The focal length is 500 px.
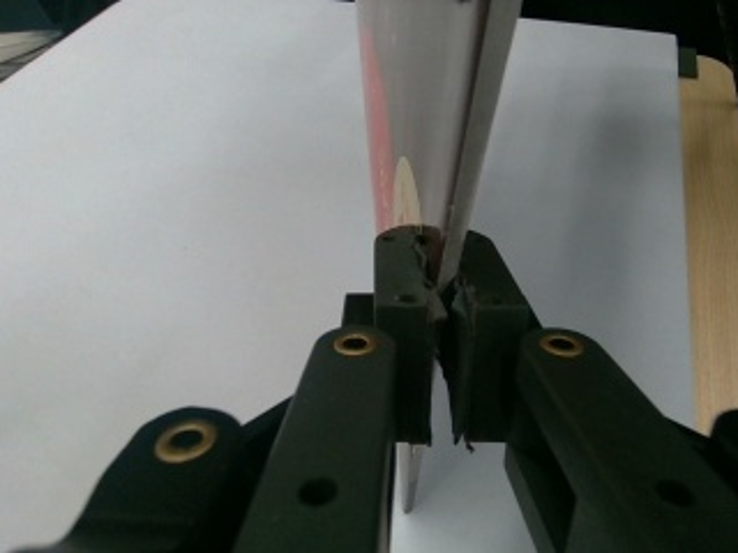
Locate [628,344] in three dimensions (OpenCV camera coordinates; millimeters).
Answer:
(119, 31, 222)

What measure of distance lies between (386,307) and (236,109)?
0.322 m

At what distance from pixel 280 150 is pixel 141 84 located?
15.1 centimetres

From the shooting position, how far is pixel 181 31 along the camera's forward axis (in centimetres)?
44.9

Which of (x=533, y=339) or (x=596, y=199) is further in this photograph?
(x=596, y=199)

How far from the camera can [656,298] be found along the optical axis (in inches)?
9.31

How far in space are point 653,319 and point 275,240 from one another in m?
0.198

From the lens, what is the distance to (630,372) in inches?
8.43

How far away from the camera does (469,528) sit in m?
0.182

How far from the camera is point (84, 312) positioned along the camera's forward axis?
26.2 cm

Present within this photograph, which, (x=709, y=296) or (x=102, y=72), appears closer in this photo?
(x=709, y=296)

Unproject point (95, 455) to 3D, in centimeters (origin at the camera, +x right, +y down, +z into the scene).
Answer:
(-11.4, 7.5, 21.4)

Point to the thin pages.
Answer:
[427, 114]

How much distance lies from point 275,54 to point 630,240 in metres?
0.309

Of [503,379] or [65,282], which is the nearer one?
[503,379]

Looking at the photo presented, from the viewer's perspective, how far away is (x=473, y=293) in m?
0.088

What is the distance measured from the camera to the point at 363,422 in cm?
6.0

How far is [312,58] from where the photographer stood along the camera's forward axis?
1.315ft
